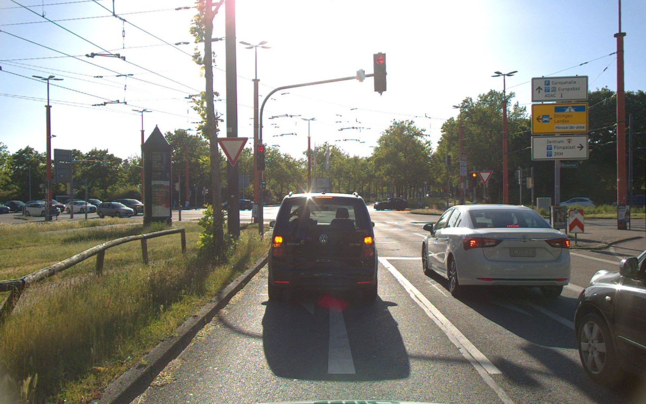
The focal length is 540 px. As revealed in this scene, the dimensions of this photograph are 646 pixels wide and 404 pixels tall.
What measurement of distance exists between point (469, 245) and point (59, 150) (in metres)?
53.2

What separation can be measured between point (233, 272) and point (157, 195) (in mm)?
20743

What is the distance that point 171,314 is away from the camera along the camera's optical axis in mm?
6483

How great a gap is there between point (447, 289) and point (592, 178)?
6427 cm

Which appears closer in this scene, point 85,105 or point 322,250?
point 322,250

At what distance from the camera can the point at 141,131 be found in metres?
71.7

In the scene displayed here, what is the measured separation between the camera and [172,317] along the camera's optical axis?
633cm

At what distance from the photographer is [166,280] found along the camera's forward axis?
8123 mm

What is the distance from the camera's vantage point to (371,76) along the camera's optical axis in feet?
56.6

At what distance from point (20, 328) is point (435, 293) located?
6.18 m

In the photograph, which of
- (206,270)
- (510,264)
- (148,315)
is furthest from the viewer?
(206,270)

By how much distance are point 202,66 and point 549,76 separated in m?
15.9

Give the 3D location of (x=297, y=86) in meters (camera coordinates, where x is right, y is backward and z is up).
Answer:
(-0.99, -17.73, 3.48)

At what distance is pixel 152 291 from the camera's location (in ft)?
22.5

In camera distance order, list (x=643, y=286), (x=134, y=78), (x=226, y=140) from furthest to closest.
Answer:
(x=134, y=78)
(x=226, y=140)
(x=643, y=286)

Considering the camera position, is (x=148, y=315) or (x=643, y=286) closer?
(x=643, y=286)

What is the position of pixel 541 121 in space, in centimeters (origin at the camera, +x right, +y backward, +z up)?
(880, -2243, 305)

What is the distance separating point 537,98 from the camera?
2244 centimetres

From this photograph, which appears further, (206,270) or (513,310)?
(206,270)

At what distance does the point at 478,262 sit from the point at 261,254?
6.78 meters

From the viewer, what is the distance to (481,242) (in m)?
8.29

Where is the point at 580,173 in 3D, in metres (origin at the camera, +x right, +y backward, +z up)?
(30.87, -66.48, 2.94)

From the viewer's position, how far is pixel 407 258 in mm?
14644
